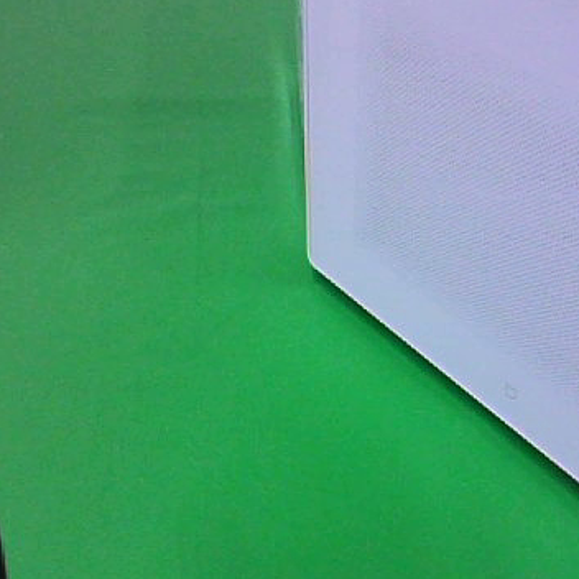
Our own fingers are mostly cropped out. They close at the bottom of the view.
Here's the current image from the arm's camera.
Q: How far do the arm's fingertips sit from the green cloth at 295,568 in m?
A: 0.305 metres
